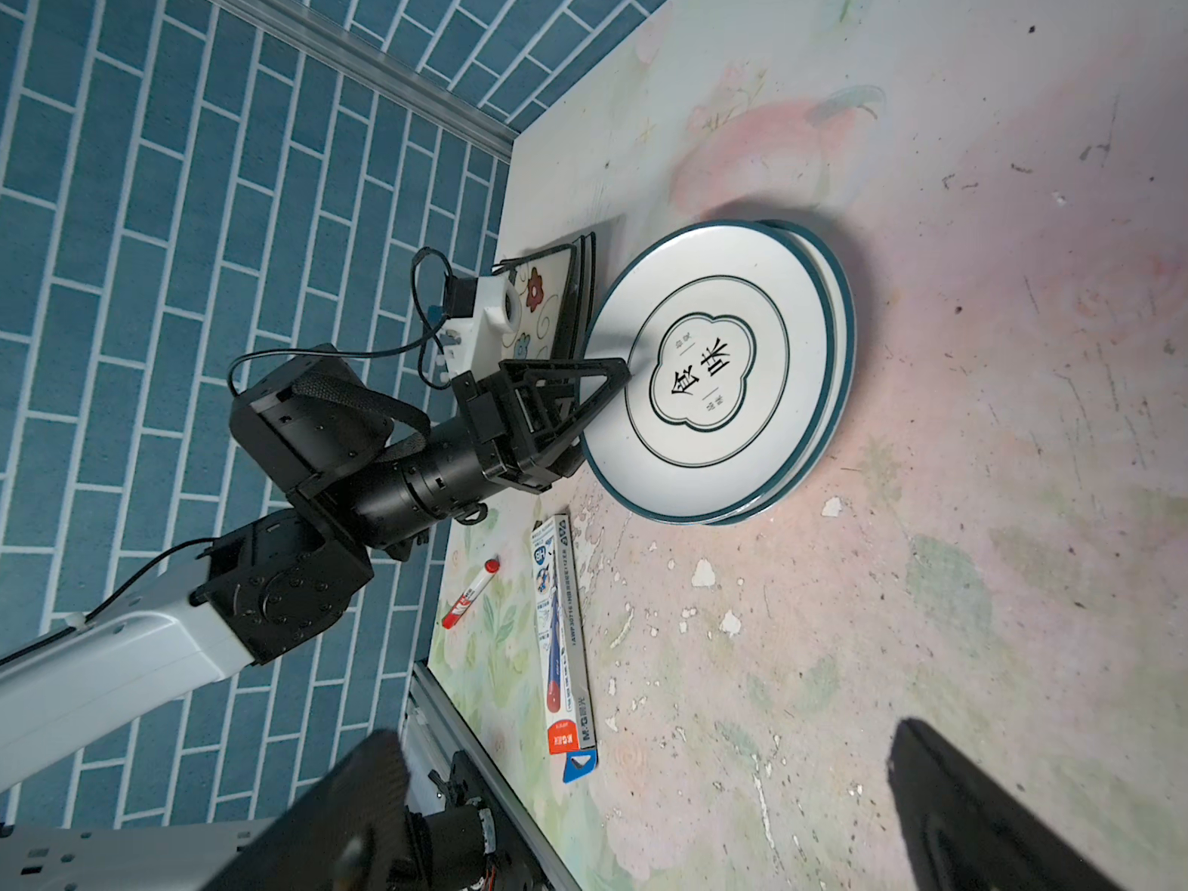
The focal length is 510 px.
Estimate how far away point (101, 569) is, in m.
0.545
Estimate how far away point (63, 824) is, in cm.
54.3
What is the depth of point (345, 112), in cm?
65.0
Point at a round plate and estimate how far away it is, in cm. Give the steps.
Position in the image: (715, 326)
Edge pixels: (708, 519), (711, 222)
Apparent span = √((711 − 708)² + (519 − 222)²) = 297 px
True span ≈ 17.5 cm
Distance from the camera = focal length × true span / apparent span = 510 × 17.5 / 297 = 30.1 cm
